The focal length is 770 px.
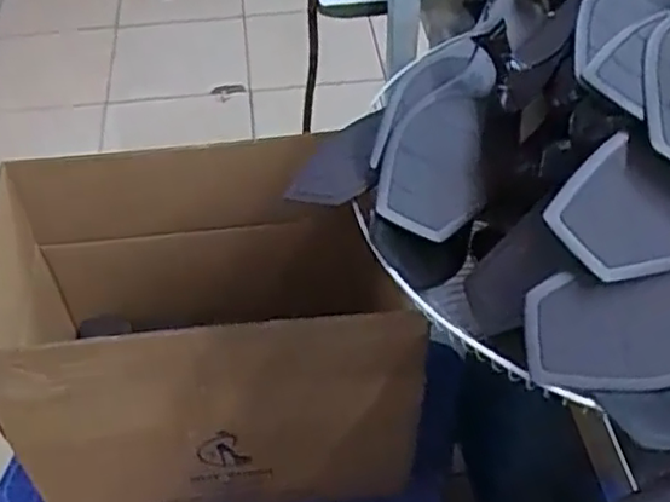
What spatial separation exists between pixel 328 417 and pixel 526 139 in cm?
40.4

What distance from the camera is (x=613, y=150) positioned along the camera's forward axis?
433mm

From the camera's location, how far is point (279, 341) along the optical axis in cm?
71.5

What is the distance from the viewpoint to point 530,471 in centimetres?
95.8

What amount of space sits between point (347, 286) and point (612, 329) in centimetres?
61.8

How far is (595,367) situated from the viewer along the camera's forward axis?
421mm

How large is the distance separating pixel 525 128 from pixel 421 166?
0.074 meters

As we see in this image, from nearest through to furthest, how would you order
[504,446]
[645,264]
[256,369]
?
1. [645,264]
2. [256,369]
3. [504,446]

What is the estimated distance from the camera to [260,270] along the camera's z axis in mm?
1021

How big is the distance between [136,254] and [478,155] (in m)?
0.584

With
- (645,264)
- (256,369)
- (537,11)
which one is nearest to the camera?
(645,264)

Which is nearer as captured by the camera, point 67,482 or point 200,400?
point 200,400

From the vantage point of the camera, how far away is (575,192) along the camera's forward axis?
0.424 meters

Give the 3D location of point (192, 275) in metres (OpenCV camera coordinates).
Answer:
(-0.192, 0.033, 1.024)

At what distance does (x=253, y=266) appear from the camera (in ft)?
3.339

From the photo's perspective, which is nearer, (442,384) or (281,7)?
(442,384)

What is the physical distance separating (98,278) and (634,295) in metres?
0.770

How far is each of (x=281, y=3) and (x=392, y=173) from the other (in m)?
1.752

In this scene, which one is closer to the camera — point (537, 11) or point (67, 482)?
point (537, 11)

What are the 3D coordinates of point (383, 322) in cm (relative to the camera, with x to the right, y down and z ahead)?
(4.5, 6.6, 71.5)

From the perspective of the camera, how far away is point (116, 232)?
0.969m

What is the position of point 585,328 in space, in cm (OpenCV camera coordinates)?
(13.6, 4.2, 42.3)

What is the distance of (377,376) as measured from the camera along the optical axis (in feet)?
2.495
